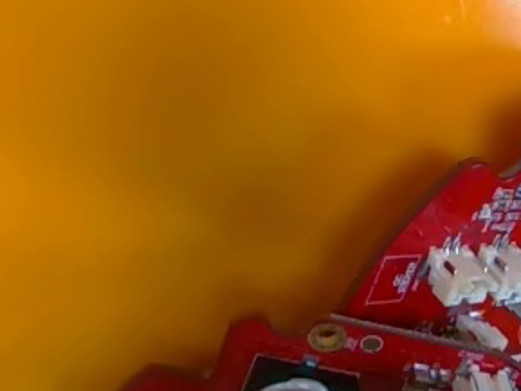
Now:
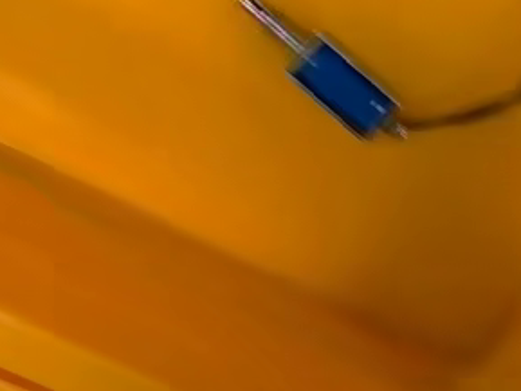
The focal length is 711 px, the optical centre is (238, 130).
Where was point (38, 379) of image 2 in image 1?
out of view
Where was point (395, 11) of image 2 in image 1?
out of view
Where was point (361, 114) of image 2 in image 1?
out of view
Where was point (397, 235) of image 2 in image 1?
out of view
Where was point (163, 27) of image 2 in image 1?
out of view
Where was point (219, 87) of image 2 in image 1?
out of view
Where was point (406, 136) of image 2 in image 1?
out of view
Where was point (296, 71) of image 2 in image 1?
out of view
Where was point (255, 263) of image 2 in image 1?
out of view
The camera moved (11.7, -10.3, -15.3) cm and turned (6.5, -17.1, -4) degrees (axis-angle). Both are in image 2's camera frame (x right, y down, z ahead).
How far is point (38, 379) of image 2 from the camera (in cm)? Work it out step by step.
Same point in image 1: out of view, so can't triangulate
Depth ≈ 17.1 cm
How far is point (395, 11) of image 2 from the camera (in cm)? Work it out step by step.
Same point in image 1: out of view, so can't triangulate
Depth ≈ 20.1 cm
